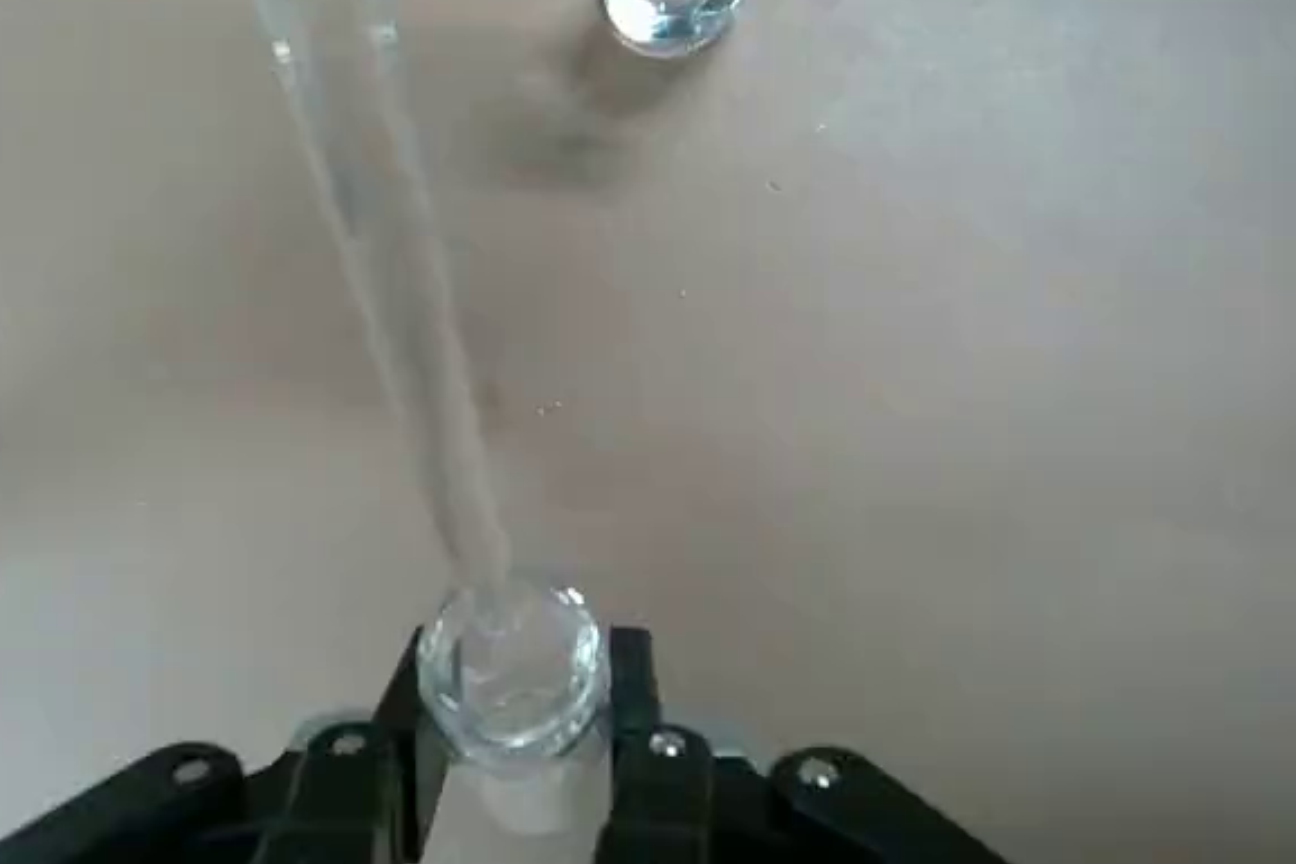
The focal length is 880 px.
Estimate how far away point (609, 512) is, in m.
0.311
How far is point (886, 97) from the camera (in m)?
0.338
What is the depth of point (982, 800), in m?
0.277
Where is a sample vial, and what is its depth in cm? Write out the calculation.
Location: (513, 683)
Edge pixels: (514, 580), (514, 775)
Span in pixels = 775 − 580 = 195 px
True span ≈ 2.7 cm
Distance from the camera = focal length × true span / span in pixels = 880 × 2.7 / 195 = 12.2 cm
